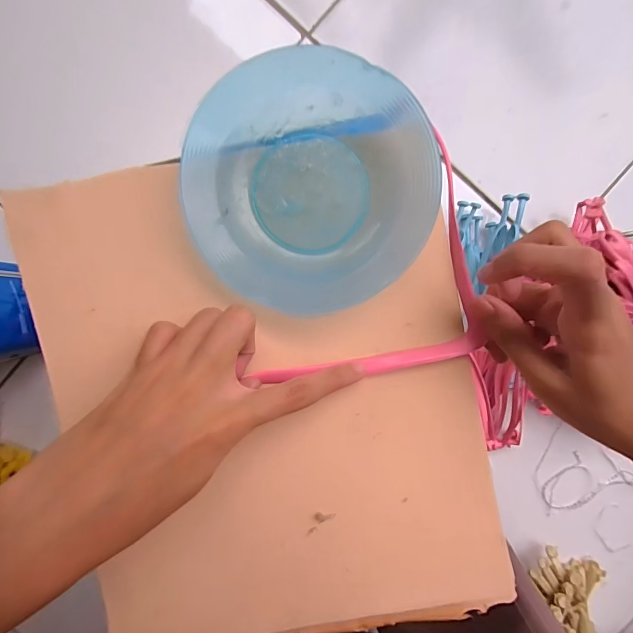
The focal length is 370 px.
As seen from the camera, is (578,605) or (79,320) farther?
(578,605)

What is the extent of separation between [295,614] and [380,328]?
0.174m

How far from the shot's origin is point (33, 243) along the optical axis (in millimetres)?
214

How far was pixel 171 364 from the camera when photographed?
7.22 inches

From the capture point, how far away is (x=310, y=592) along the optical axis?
8.63 inches

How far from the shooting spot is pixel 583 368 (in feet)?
0.565

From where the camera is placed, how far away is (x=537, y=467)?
0.471 metres

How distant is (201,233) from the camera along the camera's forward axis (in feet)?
0.639

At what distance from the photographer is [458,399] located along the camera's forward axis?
0.718ft

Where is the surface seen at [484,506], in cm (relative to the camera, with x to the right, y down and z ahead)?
(9.7, 11.0, 21.6)

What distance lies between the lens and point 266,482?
217mm

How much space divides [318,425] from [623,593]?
53.2 centimetres

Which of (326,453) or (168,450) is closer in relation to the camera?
(168,450)

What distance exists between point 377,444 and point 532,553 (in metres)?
0.406

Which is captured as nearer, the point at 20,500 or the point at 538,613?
the point at 20,500

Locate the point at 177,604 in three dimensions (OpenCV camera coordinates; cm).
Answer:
(-8.1, 16.9, 21.9)

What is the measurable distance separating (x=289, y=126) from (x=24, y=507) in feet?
0.698

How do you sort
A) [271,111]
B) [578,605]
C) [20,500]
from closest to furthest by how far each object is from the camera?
[20,500] → [271,111] → [578,605]

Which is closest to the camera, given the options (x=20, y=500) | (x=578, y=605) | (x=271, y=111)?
(x=20, y=500)

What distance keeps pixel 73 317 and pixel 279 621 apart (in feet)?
0.698

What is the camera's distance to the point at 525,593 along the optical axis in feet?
0.767

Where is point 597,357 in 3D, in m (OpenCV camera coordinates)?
(0.126, 0.019, 0.167)

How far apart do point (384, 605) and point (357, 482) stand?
72mm
